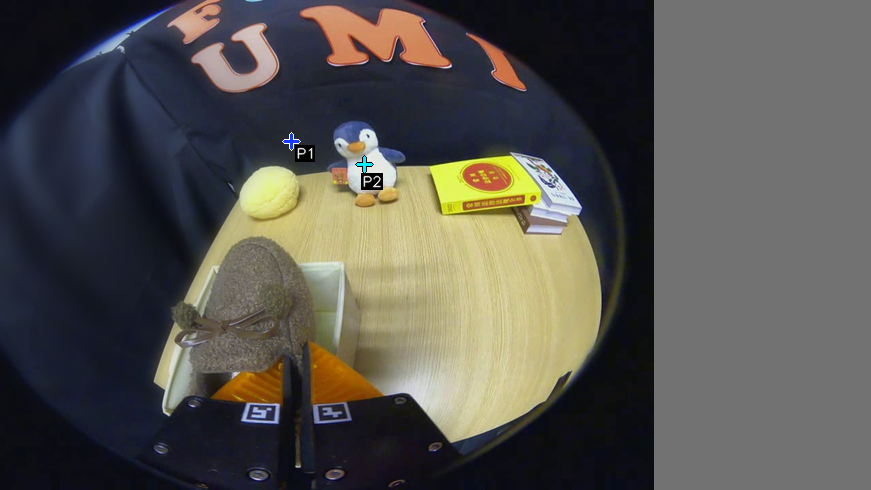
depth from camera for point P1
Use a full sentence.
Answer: In this image, the depth of point P1 is roughly 75.8 centimeters.
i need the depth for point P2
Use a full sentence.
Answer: The picture puts point P2 at a depth of 49.4 centimeters.
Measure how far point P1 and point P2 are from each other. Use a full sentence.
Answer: The actual distance between point P1 and point P2 is close to 41.5 centimeters.
